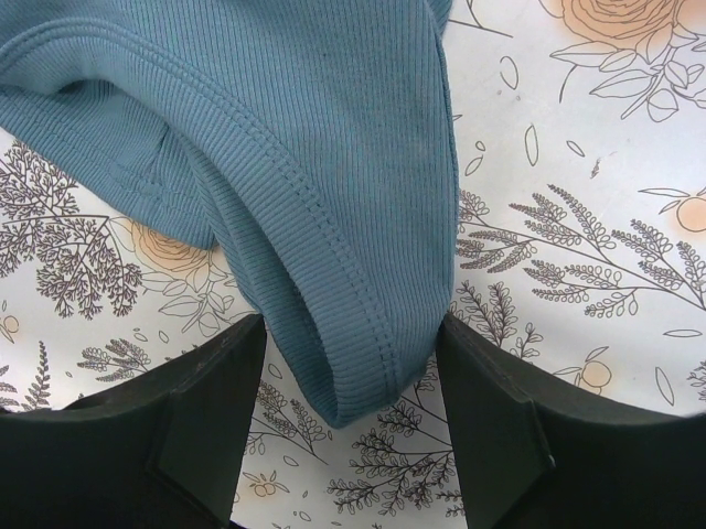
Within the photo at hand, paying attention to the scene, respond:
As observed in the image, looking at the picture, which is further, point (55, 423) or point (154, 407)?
point (154, 407)

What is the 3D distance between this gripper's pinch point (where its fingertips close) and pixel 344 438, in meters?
0.048

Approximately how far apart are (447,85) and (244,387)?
10.5 centimetres

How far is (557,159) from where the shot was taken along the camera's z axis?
141 millimetres

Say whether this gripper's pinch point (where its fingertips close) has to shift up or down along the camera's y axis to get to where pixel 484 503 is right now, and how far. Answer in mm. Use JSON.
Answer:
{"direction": "down", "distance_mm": 33}

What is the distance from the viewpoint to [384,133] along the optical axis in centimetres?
12.5

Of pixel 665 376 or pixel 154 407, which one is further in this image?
pixel 665 376

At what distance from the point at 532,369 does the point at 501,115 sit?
0.088 m

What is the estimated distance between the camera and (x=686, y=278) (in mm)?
138

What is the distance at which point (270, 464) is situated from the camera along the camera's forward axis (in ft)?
0.561

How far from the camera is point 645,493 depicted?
0.156 feet

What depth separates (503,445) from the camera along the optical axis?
0.083 meters

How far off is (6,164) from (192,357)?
0.142 meters

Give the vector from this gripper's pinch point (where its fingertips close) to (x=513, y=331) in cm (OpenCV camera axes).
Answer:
(5.7, 0.2, 0.0)

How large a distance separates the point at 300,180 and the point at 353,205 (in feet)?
0.053

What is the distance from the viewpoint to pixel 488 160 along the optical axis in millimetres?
144

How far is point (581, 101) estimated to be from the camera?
0.137 metres

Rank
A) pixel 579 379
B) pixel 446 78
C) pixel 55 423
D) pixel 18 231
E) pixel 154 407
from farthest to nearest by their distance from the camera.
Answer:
pixel 18 231 > pixel 579 379 > pixel 446 78 > pixel 154 407 > pixel 55 423

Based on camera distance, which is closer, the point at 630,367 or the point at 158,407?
the point at 158,407

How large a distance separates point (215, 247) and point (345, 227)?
2.56 inches

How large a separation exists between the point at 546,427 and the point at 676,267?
0.108 m

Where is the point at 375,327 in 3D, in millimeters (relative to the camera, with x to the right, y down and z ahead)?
(6, 17, 124)

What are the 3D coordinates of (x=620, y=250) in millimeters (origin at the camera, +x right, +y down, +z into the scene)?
(87, -6, 141)

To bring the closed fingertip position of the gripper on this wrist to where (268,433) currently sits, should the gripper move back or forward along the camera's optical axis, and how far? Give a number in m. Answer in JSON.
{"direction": "forward", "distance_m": 0.020}

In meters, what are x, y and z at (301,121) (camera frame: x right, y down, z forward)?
(-0.014, -0.041, 0.120)

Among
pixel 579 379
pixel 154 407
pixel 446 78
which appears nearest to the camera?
pixel 154 407

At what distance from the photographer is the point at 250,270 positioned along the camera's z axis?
14.3 centimetres
